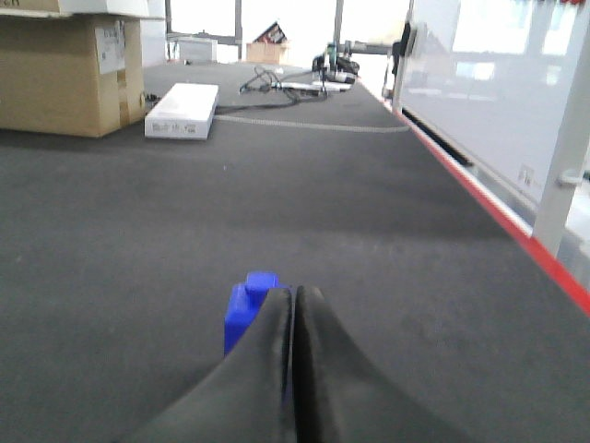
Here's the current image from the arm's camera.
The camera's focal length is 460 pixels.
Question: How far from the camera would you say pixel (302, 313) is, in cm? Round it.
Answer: I'd estimate 11 centimetres.

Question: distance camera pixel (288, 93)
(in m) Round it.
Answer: Pixel (288, 93) sits about 1.86 metres away.

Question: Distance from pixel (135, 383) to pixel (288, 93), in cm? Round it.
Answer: They're about 163 centimetres apart.

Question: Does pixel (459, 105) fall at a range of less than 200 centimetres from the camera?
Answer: Yep

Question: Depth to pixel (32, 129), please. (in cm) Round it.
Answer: Around 101 centimetres.

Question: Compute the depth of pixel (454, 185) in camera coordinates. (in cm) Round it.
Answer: I'd estimate 86 centimetres.

